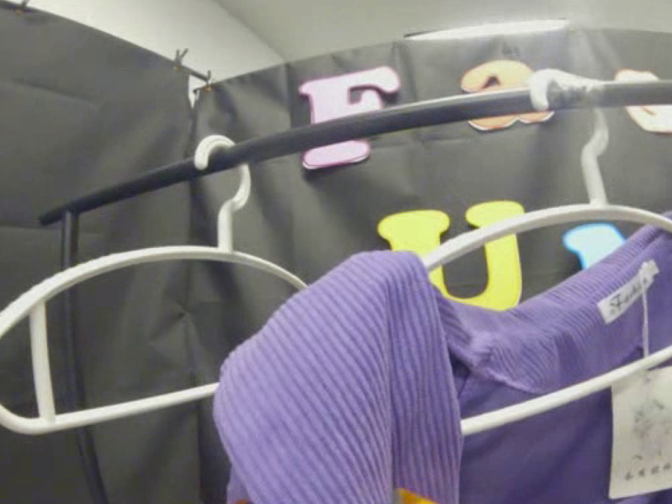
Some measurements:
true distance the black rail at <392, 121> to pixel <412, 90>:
93.9cm
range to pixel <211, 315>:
100.2cm
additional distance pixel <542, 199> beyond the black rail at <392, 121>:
61.6cm
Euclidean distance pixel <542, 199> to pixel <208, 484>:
109.9cm
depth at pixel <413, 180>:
97.1cm
